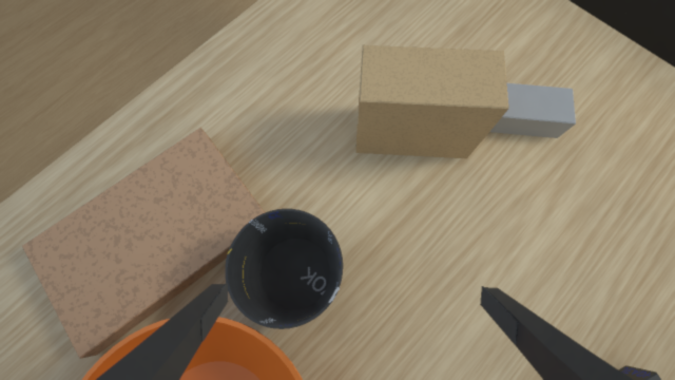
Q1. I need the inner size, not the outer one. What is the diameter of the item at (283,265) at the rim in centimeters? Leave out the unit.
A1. 7

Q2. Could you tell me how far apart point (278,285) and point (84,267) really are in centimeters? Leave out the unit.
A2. 15

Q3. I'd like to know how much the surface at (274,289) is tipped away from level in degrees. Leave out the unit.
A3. 0

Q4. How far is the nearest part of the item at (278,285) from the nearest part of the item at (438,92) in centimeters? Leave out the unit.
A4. 8

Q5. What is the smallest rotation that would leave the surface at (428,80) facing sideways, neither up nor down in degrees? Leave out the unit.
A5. 90

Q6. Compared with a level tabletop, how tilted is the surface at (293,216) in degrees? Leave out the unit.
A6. 86

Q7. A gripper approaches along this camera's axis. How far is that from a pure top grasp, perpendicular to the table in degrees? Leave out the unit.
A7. 18

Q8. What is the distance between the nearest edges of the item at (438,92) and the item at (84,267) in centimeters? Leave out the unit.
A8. 9

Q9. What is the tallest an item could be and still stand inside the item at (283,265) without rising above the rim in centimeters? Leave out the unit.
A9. 5

